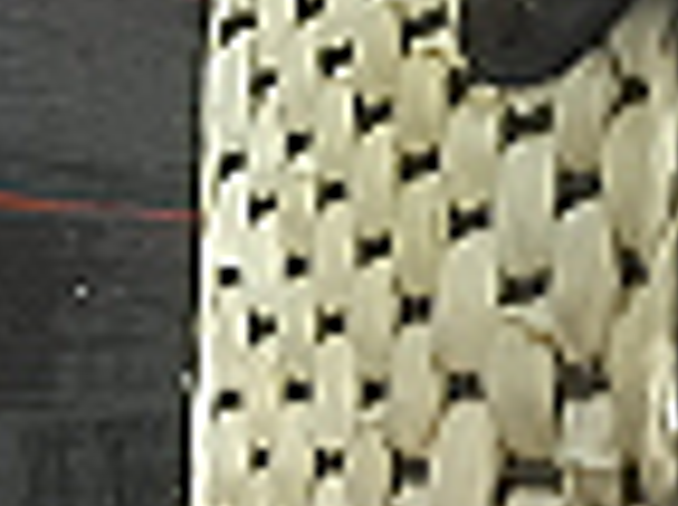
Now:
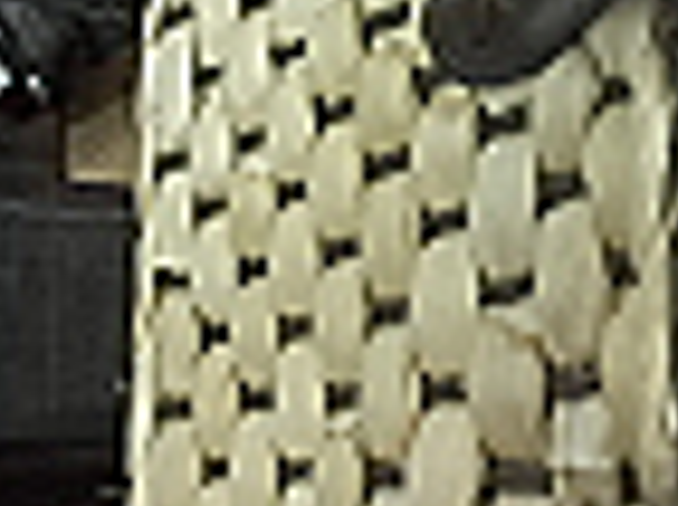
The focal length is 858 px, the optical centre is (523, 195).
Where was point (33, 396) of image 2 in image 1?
[114, 387]
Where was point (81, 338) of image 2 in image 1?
[158, 334]
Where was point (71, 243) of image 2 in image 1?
[148, 242]
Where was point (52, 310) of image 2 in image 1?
[132, 306]
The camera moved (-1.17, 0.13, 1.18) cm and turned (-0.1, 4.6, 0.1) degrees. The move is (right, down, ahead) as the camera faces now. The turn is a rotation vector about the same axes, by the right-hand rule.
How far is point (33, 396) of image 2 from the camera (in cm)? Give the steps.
Match in image 1: (114, 387)
Lens distortion: small
Without the rotation = (114, 387) rotated by (0.1, -4.6, -0.1) degrees = (26, 394)
Parallax in x = 26 − 33 = -7 px, too small to triangulate
Depth by eye ≈ 92.9 cm
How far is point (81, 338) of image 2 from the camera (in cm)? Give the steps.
Match in image 1: (158, 334)
Lens distortion: small
Without the rotation = (158, 334) rotated by (0.1, -4.6, -0.1) degrees = (74, 339)
Parallax in x = 74 − 81 = -7 px, too small to triangulate
Depth by eye ≈ 98.6 cm
